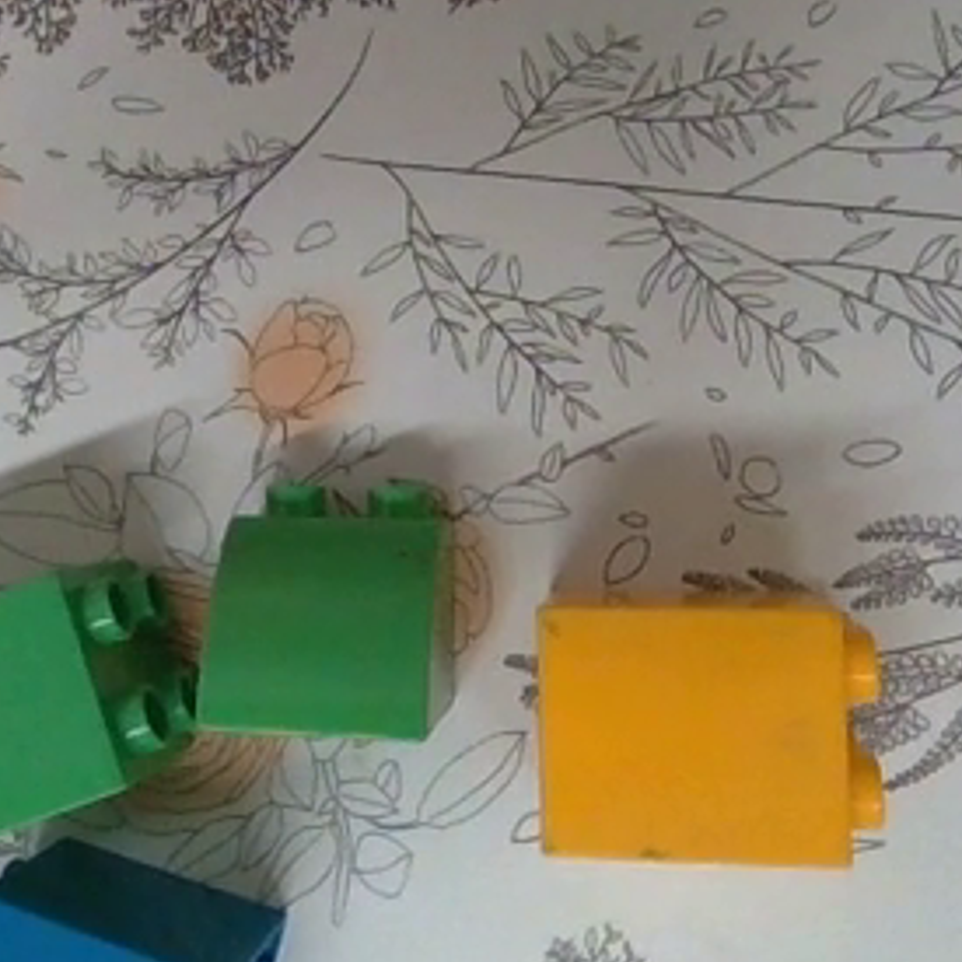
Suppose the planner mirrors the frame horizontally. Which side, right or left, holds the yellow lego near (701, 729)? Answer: left
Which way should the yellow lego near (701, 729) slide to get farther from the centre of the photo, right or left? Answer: right
